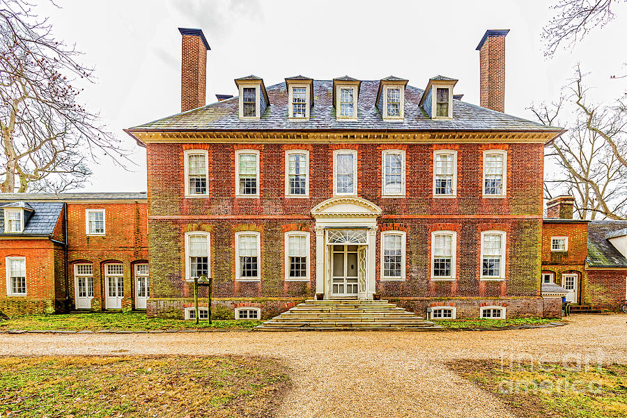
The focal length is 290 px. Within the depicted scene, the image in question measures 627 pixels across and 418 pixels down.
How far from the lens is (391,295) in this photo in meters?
14.5

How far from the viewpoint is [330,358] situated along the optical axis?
28.7ft

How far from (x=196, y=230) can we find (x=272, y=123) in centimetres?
652

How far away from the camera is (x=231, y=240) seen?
47.8 feet

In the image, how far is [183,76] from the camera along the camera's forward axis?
53.2ft

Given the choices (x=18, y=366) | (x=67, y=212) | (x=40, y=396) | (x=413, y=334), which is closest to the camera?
(x=40, y=396)

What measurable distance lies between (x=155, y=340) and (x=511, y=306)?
1593cm

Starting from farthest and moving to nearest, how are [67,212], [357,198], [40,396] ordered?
[67,212]
[357,198]
[40,396]

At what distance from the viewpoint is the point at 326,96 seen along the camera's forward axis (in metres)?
17.2

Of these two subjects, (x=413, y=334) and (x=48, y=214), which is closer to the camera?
(x=413, y=334)

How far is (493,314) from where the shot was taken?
570 inches

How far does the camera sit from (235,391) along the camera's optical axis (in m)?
6.51

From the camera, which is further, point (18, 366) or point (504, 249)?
point (504, 249)

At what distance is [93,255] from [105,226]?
1826mm

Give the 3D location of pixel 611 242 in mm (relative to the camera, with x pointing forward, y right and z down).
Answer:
(20031, 20256, 2251)

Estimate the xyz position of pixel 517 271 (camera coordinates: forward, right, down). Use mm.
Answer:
(14586, 10126, 3088)

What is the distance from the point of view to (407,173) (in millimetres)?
14656

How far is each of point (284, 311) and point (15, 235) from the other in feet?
49.4

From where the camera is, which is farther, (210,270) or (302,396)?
(210,270)

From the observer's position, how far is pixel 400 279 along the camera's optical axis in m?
14.5

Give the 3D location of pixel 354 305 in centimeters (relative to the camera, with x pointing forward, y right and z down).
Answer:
(1370, 193, 449)

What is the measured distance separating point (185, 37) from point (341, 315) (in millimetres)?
16519

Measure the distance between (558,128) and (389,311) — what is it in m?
11.8
